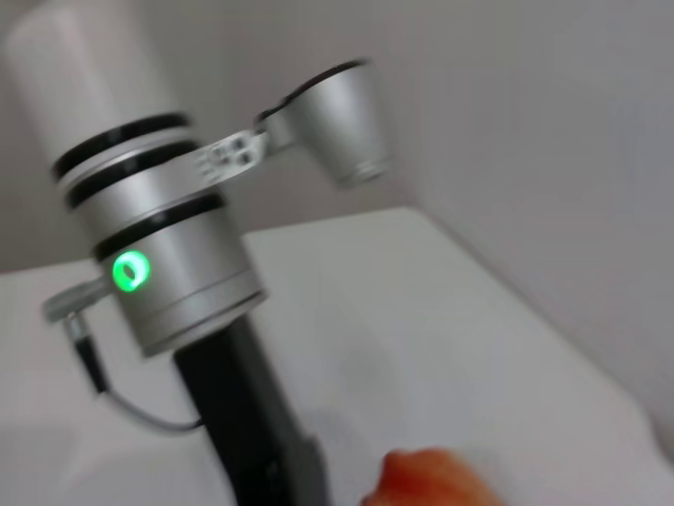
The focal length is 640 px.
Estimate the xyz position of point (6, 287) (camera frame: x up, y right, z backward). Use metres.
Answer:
(-0.033, -0.342, -0.653)

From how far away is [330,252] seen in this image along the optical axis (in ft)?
2.378

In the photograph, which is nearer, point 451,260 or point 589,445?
point 589,445

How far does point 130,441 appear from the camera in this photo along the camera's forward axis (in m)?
0.476

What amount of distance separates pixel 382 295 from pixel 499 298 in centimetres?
11.7

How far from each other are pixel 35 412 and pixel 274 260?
0.285m

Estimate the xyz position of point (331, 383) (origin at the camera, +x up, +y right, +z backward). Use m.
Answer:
(-0.108, -0.011, -0.535)

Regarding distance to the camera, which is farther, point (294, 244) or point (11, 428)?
point (294, 244)

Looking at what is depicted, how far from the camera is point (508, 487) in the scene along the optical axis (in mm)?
446

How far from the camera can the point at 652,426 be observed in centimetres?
49.5

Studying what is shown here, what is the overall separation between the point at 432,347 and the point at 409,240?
0.198m

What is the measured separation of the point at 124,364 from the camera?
553mm

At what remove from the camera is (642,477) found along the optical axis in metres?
0.458

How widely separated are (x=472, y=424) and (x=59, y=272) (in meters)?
0.453

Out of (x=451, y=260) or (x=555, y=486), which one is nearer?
(x=555, y=486)

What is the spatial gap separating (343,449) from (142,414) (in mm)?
157

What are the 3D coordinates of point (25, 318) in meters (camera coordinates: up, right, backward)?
(-0.061, -0.300, -0.607)

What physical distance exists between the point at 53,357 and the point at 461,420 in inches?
13.83

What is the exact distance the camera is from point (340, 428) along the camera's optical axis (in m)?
0.491

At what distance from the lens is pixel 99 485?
44.1 centimetres

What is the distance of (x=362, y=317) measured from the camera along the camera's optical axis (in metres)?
0.616
